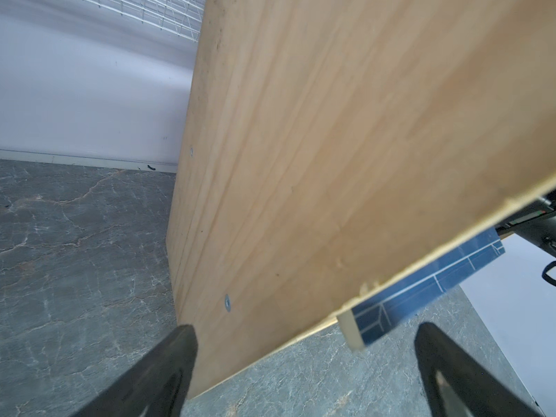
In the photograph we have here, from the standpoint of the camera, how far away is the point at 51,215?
0.340m

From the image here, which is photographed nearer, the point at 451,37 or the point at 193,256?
the point at 451,37

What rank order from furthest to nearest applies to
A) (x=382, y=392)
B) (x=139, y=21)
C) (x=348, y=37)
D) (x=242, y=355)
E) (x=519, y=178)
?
(x=382, y=392) → (x=139, y=21) → (x=242, y=355) → (x=348, y=37) → (x=519, y=178)

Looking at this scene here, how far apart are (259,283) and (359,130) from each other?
0.083 m

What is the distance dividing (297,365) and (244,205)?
1.033ft

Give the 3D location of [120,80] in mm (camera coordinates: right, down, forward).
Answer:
(-218, -168, 352)

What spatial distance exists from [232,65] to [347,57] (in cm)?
8.7

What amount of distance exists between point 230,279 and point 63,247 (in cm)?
29.7

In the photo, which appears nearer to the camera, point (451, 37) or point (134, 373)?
point (451, 37)

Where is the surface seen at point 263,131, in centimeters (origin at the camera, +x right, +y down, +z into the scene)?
(-0.6, -3.2, 10.4)

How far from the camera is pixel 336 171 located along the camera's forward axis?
0.224ft

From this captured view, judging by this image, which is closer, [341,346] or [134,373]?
[134,373]

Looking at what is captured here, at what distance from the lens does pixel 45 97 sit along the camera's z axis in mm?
341

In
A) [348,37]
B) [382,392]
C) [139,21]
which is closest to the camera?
[348,37]

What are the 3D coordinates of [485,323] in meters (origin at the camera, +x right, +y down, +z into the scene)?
(0.569, 0.295, 0.589)

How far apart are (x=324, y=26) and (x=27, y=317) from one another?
380 millimetres

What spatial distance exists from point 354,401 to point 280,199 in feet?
1.291

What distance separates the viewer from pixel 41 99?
1.122 feet

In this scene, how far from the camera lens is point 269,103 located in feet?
0.324

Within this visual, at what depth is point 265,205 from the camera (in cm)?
10.7

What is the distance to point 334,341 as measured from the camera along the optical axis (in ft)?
1.285

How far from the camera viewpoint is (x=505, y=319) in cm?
55.7

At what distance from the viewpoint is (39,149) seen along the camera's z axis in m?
0.385
